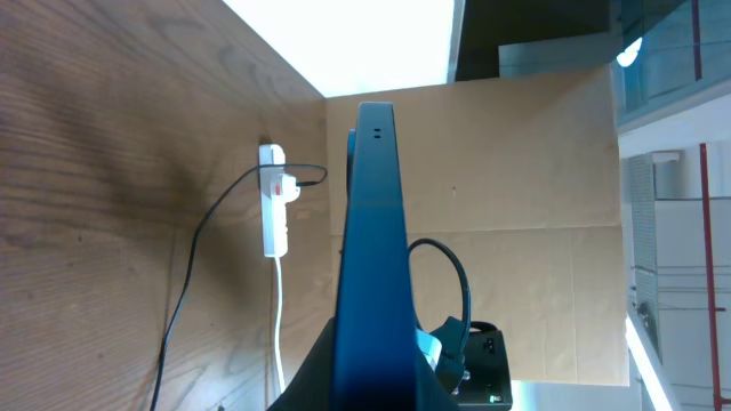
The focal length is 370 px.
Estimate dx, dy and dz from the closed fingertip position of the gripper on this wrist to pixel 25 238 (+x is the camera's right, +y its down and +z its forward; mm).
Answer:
(-264, -9, 189)

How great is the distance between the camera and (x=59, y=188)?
0.31 meters

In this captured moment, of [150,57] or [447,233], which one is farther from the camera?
[447,233]

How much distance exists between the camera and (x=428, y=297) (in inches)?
39.60

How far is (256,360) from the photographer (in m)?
0.63

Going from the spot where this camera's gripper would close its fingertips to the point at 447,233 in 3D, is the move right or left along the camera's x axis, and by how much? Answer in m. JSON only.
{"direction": "right", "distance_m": 0.213}

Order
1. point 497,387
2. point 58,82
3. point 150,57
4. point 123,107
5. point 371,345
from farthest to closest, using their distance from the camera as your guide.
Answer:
point 150,57 → point 123,107 → point 58,82 → point 497,387 → point 371,345

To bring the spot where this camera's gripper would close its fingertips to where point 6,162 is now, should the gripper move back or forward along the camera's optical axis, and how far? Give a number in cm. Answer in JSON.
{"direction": "forward", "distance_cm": 17.8}

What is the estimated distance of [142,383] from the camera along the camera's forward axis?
0.39 m

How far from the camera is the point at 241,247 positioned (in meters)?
0.60

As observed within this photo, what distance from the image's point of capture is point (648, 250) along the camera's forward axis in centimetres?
289.1

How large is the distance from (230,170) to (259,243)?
14.9 centimetres

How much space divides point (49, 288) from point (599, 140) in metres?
1.07

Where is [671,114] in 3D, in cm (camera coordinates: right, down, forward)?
(187.9, -56.8, 227.7)

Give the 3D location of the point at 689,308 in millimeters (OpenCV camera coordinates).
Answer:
(2361, 756, 2700)

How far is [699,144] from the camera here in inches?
105.11

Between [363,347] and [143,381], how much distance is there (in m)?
0.43

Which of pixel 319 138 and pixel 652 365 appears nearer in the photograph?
pixel 319 138

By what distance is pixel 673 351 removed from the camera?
107.18 inches

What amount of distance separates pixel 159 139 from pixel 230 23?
10.86 inches

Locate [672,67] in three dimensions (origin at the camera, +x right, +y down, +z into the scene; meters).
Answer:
(2.166, -0.986, 2.616)

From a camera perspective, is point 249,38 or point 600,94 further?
point 600,94

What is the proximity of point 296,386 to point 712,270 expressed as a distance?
11.845 feet

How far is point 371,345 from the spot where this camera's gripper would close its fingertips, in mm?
32

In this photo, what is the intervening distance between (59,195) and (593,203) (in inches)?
40.50

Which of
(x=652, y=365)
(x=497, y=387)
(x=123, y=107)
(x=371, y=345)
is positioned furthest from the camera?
(x=652, y=365)

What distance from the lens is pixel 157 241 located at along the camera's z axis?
41.9cm
